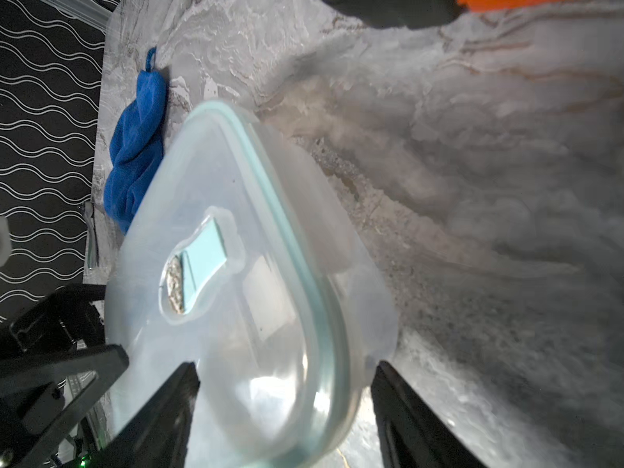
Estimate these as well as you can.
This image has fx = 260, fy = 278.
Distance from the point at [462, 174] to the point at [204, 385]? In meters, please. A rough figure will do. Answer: 0.17 m
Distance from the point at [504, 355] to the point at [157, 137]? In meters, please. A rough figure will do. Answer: 0.34 m
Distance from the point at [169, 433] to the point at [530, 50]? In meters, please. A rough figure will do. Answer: 0.17 m
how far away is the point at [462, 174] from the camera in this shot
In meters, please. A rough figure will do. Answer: 0.11 m
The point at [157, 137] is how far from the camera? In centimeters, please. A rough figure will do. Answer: 29 cm
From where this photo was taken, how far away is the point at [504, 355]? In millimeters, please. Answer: 101 mm
